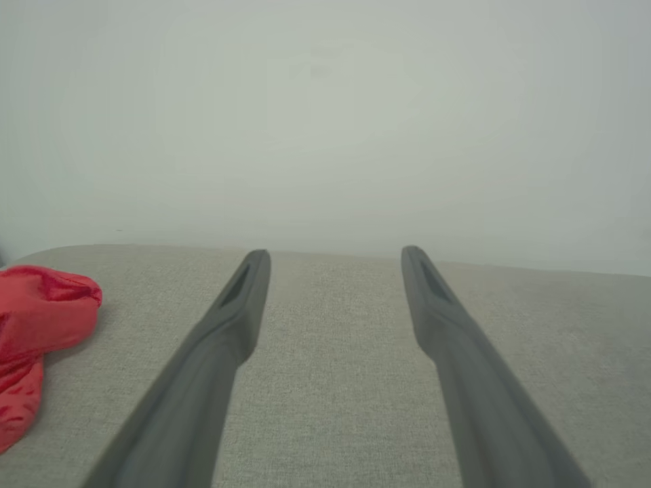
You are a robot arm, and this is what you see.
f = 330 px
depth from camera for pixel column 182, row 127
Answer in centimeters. 58.6 cm.
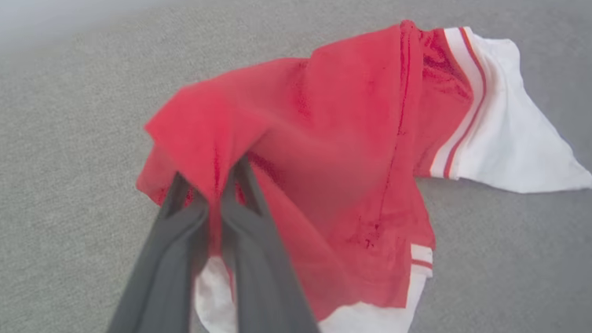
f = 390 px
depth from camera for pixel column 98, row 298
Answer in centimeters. 23.3 cm.
